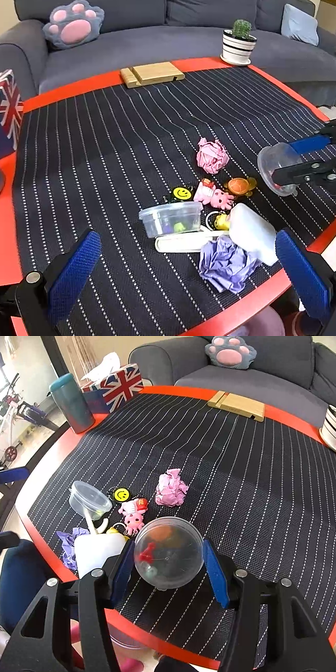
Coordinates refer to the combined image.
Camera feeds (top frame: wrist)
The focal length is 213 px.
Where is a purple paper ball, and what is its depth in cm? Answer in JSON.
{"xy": [226, 265], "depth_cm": 16.3}
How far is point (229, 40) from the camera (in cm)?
47.5
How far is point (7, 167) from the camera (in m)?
0.241
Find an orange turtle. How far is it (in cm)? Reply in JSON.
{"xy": [241, 186], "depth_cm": 24.7}
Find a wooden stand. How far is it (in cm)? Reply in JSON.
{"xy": [151, 74], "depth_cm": 41.2}
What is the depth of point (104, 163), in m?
0.256
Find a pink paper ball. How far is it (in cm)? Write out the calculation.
Position in the image: (213, 157)
Opposite edges: (210, 173), (215, 139)
Size in pixels = √((215 − 210)² + (173 − 139)²) = 34 px
Physical size ≈ 4.3 cm
Depth = focal length × physical size ÷ size in pixels = 213 × 4.3 ÷ 34 = 26.9 cm
